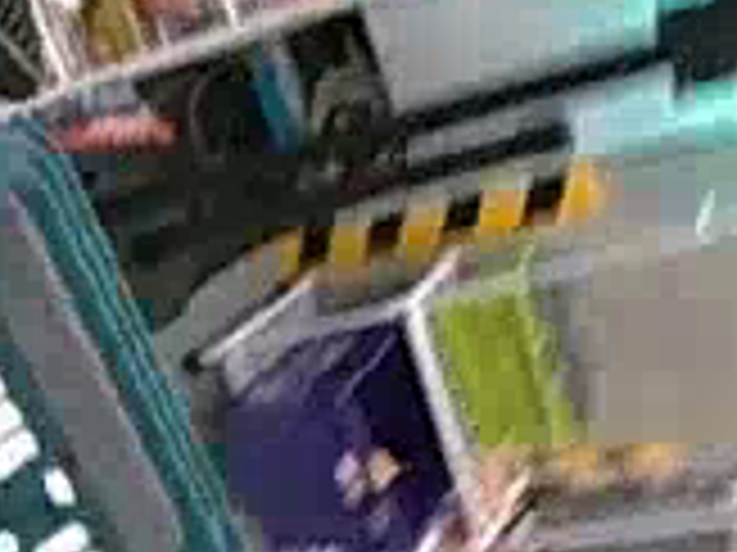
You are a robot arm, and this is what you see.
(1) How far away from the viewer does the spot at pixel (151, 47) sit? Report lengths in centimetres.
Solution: about 141.8 centimetres
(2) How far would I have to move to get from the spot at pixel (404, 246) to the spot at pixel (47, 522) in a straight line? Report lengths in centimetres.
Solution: about 182.0 centimetres
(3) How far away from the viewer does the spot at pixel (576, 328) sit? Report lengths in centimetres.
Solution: about 213.5 centimetres
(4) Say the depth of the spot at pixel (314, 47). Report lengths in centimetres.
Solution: about 227.3 centimetres
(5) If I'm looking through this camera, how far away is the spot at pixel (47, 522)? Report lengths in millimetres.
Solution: about 384 millimetres
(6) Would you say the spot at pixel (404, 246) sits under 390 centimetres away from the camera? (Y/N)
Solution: Y
